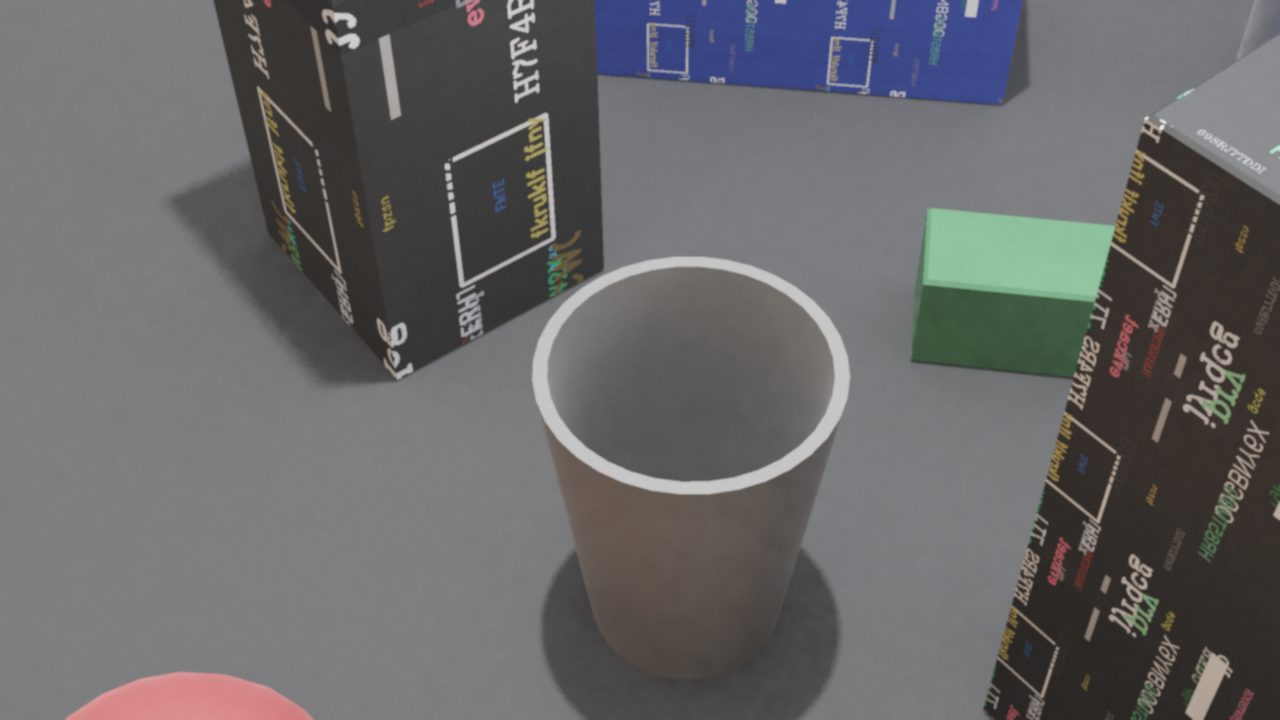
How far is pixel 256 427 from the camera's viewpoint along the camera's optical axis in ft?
1.485

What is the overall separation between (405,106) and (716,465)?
11.3cm

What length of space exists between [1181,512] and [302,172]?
245 mm

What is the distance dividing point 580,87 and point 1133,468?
189 millimetres

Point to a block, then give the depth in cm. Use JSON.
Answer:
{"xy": [1006, 290], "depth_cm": 44.1}

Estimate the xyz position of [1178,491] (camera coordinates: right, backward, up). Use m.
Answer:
(0.094, -0.299, -0.023)

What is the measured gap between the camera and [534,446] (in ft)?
1.468

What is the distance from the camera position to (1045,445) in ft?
1.465

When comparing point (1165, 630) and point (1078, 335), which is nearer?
point (1165, 630)

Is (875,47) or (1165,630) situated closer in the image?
(1165,630)

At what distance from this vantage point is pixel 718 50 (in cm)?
53.6

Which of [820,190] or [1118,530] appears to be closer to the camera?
[1118,530]

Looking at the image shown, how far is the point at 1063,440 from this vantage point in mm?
319

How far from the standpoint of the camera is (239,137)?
0.531 meters

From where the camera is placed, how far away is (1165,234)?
10.67 inches

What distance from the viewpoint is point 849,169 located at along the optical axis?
51.9cm

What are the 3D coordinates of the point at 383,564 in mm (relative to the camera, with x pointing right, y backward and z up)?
(-63, -423, -51)

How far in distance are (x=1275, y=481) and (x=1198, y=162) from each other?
5.7 centimetres
